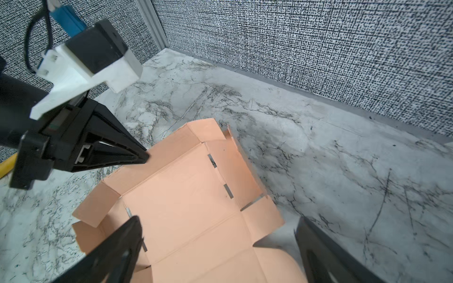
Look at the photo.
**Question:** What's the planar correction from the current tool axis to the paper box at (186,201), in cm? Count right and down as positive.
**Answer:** [-4.7, 7.8]

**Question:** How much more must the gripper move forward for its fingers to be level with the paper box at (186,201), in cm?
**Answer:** 9.1

